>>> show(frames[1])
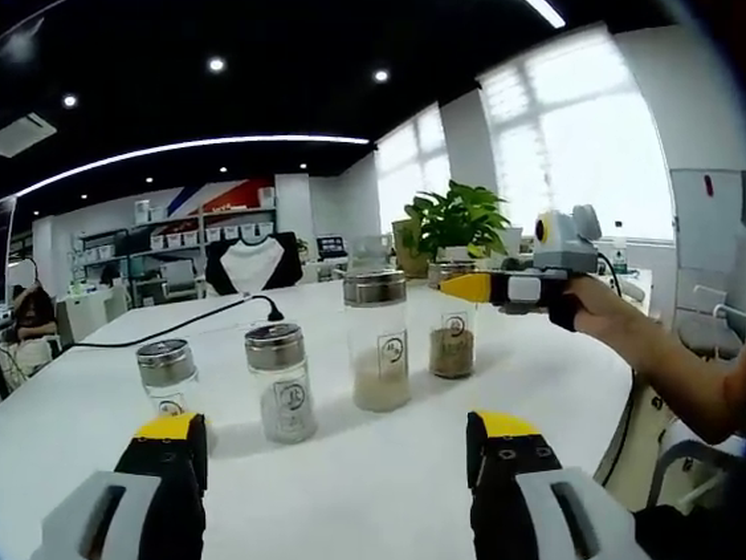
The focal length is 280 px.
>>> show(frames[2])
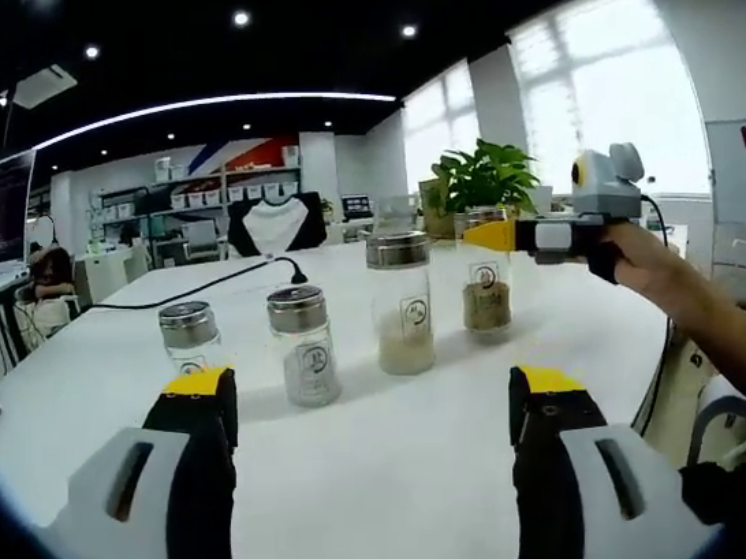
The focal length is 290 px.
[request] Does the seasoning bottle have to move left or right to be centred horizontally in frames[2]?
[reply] left
